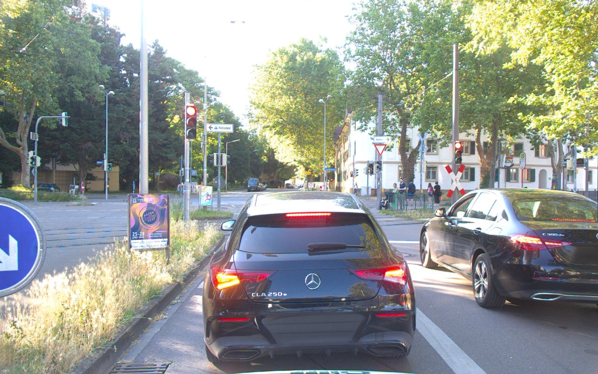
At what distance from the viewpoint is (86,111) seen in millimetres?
52715

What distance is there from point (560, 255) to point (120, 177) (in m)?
76.0

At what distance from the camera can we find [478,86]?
113 ft

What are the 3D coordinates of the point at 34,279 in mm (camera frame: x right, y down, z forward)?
(-1929, 651, 3602)

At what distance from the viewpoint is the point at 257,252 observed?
12.4ft

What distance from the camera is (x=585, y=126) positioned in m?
15.3

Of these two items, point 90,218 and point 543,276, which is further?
point 90,218

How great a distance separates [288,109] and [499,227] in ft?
186

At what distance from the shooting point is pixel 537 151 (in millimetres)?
61876

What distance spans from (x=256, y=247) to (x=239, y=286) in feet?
1.23

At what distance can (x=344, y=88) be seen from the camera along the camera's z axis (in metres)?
44.3

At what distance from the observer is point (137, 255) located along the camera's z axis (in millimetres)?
8386

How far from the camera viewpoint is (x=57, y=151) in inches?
2202

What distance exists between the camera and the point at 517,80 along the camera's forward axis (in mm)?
37558

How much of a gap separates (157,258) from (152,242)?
13.9 inches

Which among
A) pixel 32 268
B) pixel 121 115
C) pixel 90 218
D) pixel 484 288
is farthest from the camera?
pixel 121 115

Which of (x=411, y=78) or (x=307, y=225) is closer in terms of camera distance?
(x=307, y=225)

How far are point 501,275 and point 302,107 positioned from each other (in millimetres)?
56188

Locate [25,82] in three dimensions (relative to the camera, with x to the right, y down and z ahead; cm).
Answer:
(-1954, -675, 3525)

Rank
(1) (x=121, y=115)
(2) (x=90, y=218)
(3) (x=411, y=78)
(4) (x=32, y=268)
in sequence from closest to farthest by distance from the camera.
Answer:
1. (4) (x=32, y=268)
2. (2) (x=90, y=218)
3. (3) (x=411, y=78)
4. (1) (x=121, y=115)

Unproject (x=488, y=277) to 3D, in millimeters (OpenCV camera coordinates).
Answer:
(2290, 1107, 6243)

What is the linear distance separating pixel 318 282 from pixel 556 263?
310 centimetres

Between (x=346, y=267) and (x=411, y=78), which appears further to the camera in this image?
(x=411, y=78)
